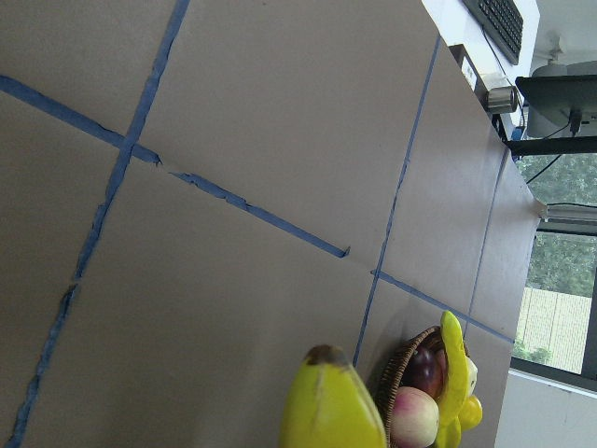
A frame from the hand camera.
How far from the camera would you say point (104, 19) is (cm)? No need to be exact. 30 cm
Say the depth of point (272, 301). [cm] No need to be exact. 46 cm
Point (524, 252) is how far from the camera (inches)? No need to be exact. 47 in
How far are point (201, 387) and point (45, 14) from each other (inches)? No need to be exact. 12 in
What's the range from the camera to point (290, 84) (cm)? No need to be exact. 45 cm
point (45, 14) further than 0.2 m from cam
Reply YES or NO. YES
